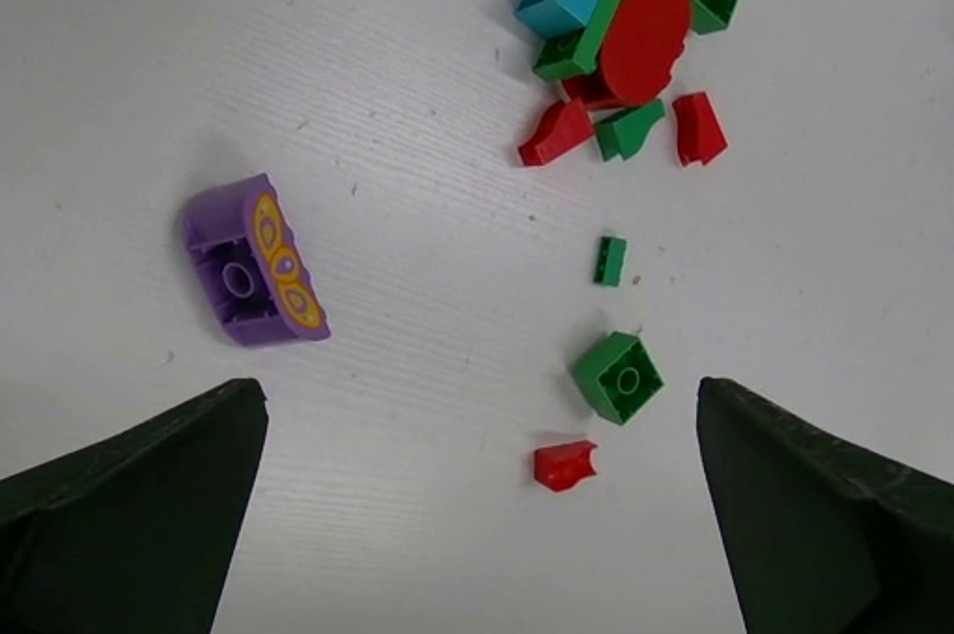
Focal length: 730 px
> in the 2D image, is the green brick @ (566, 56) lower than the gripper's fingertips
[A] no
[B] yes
[A]
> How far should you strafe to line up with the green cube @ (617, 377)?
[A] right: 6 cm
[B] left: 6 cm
[A]
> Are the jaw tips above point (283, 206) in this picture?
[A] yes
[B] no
[B]
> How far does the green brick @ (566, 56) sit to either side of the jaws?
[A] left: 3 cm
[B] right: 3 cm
[B]
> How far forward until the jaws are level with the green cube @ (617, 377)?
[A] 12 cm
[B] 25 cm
[A]
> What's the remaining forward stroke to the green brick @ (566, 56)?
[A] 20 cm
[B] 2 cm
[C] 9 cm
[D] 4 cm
[A]
